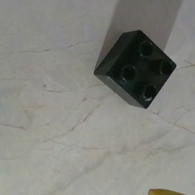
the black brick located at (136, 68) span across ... 0.04m.
